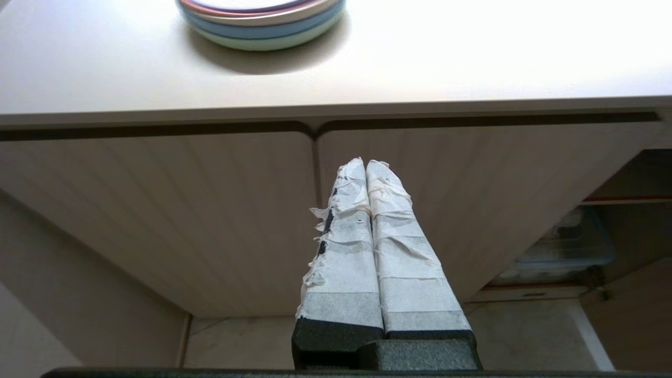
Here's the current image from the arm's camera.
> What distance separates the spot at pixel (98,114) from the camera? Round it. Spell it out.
Thirty-five centimetres
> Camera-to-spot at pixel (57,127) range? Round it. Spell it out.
Thirty-seven centimetres
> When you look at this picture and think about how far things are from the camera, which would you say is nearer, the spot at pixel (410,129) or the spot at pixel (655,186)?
The spot at pixel (410,129)
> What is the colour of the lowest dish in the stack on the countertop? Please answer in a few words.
Pale green
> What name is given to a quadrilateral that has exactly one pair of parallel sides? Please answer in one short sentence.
Such a quadrilateral is called a trapezoid, or a trapezium in British English.
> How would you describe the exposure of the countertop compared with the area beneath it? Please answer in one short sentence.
The countertop is brightly lit and partly overexposed, while the area beneath it is in shadow.
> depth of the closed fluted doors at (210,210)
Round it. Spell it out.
Fifty-one centimetres
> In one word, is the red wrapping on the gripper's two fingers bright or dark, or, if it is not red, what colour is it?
White
